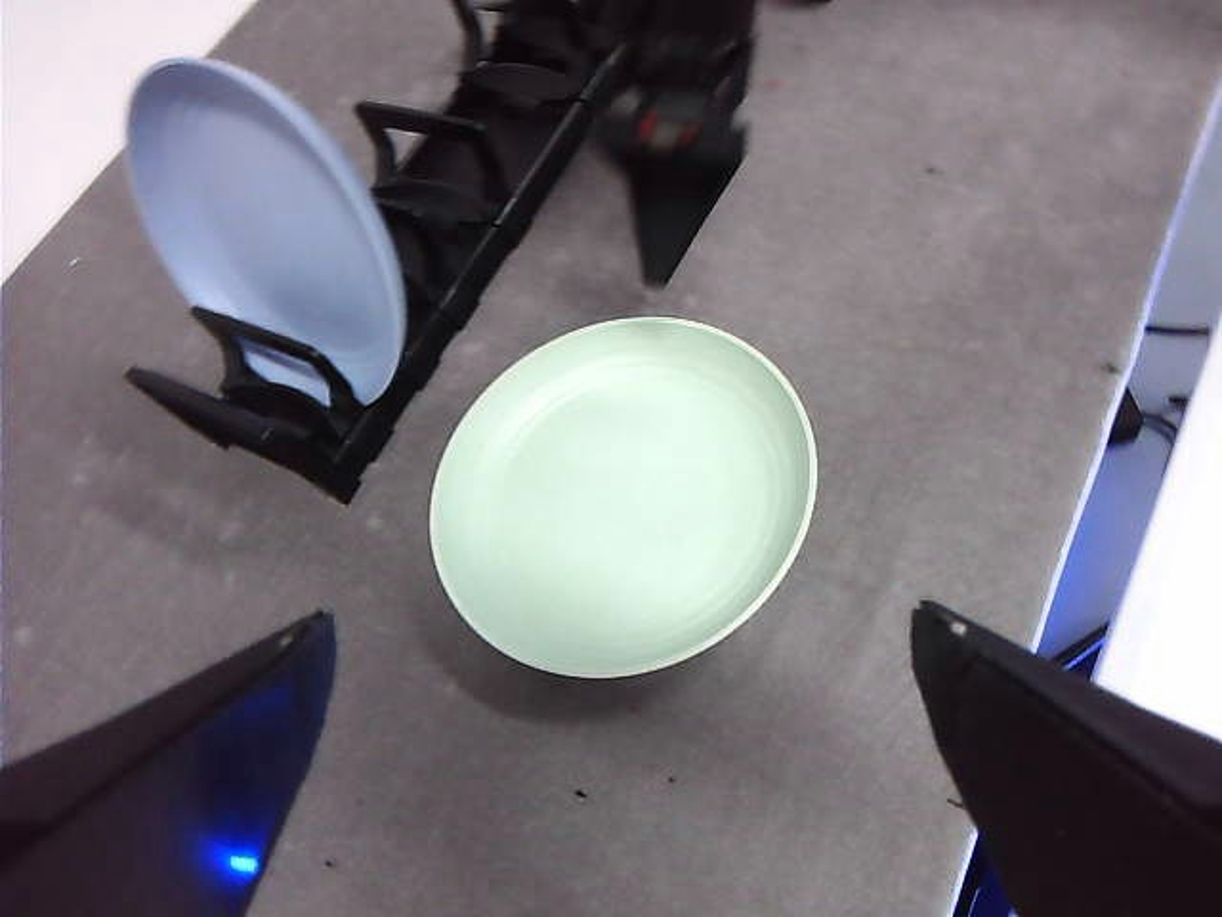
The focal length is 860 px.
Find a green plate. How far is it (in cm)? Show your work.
Location: (621, 497)
Endpoints: (430, 498), (814, 498)
Size in pixels = 814 - 430 = 384 px
True size ≈ 20.1 cm
Distance = focal length × true size / size in pixels = 860 × 20.1 / 384 = 45.0 cm
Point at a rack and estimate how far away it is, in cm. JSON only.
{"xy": [480, 172], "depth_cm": 57.4}
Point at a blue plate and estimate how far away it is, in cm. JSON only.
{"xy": [258, 218], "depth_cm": 48.9}
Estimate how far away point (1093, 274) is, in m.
0.444
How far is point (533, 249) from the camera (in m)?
0.558
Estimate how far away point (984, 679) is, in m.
0.111
